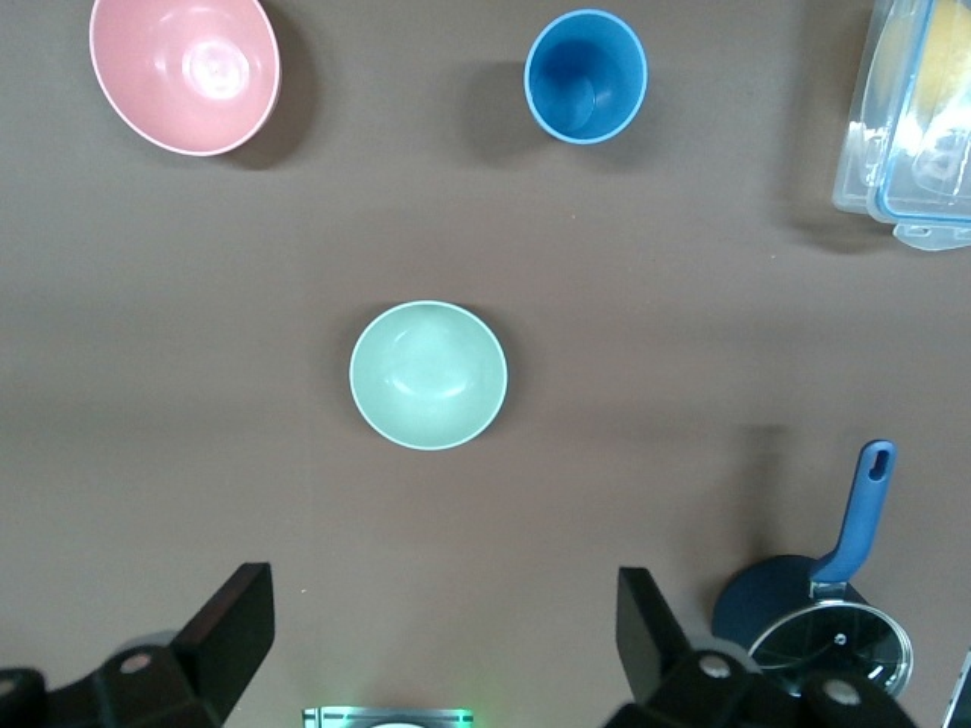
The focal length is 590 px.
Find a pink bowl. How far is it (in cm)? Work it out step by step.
Location: (187, 69)
Endpoints: (97, 78), (279, 78)
Apparent size = 279 - 97 = 182 px
True size ~ 13.3 cm
Distance = focal length * true size / apparent size = 590 * 13.3 / 182 = 43.1 cm
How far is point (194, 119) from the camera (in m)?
0.47
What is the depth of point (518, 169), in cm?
50.8
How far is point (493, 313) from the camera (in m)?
0.55
